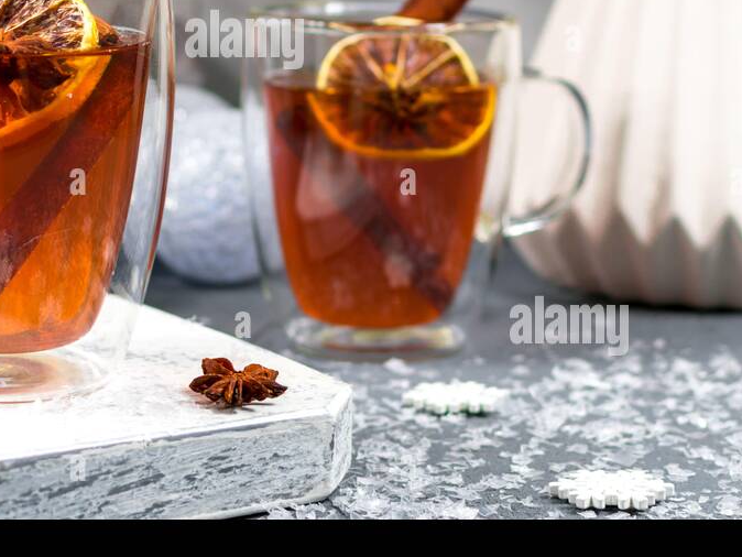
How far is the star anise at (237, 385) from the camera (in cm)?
49.4
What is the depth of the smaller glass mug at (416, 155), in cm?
68.1
